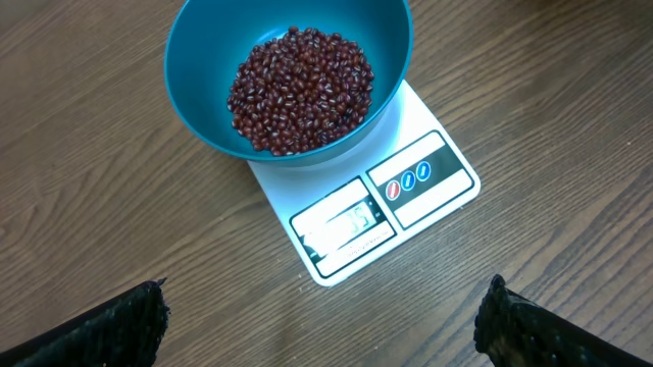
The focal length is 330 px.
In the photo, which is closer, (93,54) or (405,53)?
(405,53)

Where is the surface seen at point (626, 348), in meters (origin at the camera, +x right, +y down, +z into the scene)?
(0.209, 0.114, 0.230)

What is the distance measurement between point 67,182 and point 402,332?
34.9cm

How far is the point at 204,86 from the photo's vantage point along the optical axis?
0.837 ft

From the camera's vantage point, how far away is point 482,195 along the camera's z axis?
0.271 m

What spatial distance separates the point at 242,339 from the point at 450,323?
164 millimetres

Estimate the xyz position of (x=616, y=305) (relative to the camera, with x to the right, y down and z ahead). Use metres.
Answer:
(0.209, 0.087, 0.237)

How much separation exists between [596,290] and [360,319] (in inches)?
6.90

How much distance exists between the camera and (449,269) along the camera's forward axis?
0.852 feet

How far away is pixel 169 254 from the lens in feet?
0.966

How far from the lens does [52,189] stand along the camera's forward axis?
13.08 inches

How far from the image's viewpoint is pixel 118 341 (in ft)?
0.250

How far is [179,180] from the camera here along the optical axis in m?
0.314

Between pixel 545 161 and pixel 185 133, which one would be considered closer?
pixel 545 161

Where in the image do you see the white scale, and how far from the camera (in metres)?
(429, 189), 0.262 metres

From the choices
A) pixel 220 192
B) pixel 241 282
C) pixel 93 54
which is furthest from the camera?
pixel 93 54

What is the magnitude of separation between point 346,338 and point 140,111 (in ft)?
0.983

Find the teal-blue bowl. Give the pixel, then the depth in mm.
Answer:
(194, 97), 240 mm

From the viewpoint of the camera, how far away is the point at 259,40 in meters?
0.289
